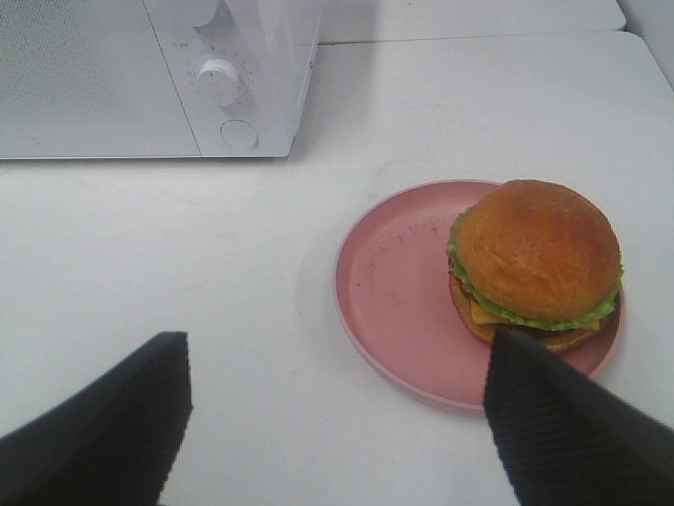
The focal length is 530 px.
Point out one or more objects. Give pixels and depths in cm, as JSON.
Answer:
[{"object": "burger", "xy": [535, 258], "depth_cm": 32.0}]

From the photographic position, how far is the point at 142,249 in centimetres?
49.2

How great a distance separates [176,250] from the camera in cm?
48.8

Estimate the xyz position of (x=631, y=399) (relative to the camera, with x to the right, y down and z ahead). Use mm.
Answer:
(200, 113, 362)

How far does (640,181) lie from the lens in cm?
49.1

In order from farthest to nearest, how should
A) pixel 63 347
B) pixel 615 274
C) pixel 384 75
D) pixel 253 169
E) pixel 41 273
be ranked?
1. pixel 384 75
2. pixel 253 169
3. pixel 41 273
4. pixel 63 347
5. pixel 615 274

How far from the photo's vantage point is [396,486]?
1.105 feet

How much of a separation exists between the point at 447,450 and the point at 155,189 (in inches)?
14.87

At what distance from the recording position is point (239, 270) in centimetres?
46.5

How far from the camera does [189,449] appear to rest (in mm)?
367

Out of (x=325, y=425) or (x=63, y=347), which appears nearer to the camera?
(x=325, y=425)

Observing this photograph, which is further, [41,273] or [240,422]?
[41,273]

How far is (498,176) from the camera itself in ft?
1.675

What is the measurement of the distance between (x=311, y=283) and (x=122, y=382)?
358 mm

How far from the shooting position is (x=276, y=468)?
1.155 ft

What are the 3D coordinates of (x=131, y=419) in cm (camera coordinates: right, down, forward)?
(-3.5, 3.1, 8.9)

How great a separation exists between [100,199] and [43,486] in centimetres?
52.7

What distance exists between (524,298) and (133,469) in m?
0.276
